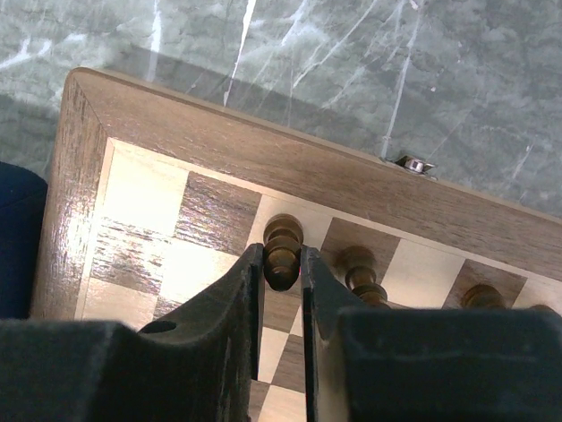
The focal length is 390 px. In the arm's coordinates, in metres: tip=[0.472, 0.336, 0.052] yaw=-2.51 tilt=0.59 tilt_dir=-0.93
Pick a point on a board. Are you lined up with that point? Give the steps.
Board: at (160, 207)
Going straight down, the gripper lands at: (285, 253)
Offset right in the picture ≈ -0.052 m
Offset up in the picture ≈ 0.014 m
Picture right, in the arm's axes = (cos(yaw), sin(yaw)) = (cos(-2.51), sin(-2.51)) = (-0.807, -0.590)
Picture up, in the arm's axes = (-sin(yaw), cos(yaw)) = (0.590, -0.807)
Move = offset right × picture right + offset up × picture up = -0.052 × (-0.807, -0.590) + 0.014 × (0.590, -0.807) = (0.050, 0.019) m
Target = tip + move = (0.472, 0.336) + (0.050, 0.019) = (0.522, 0.355) m
Distance to move = √(0.050² + 0.019²) = 0.053 m
Lined up (within 0.02 m)? 0.053 ≥ 0.02, so no
